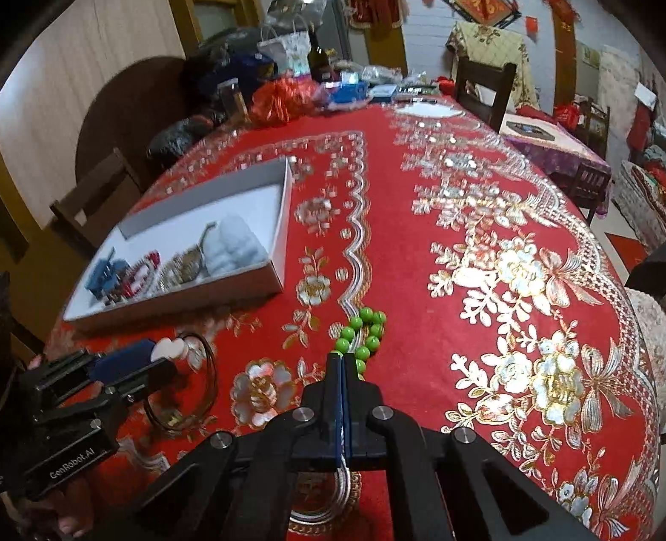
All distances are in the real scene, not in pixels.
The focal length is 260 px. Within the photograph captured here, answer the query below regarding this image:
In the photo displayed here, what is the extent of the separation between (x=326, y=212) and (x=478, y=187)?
0.188 metres

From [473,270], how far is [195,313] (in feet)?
0.802

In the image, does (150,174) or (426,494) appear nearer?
(426,494)

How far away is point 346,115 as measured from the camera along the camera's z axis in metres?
0.590

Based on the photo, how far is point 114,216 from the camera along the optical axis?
2.349 ft

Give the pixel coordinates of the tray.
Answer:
(284, 230)

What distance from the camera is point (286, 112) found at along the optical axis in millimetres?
629

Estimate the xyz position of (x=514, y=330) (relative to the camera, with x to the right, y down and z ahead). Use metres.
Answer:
(0.129, 0.039, 0.150)

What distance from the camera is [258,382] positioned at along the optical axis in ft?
0.527

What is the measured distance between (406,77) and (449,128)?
67.5 centimetres

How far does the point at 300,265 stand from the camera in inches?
9.12

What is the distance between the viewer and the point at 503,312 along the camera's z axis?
0.531ft

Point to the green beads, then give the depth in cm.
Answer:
[364,334], 17.3 cm

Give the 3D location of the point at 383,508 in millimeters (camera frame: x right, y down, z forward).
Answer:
(27, 125, 94)

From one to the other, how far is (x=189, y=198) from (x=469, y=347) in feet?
1.331

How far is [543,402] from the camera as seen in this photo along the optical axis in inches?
4.35

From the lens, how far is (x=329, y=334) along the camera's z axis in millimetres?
178

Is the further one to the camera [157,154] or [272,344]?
[157,154]

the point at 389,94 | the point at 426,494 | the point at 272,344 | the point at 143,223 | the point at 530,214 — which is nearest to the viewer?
the point at 426,494
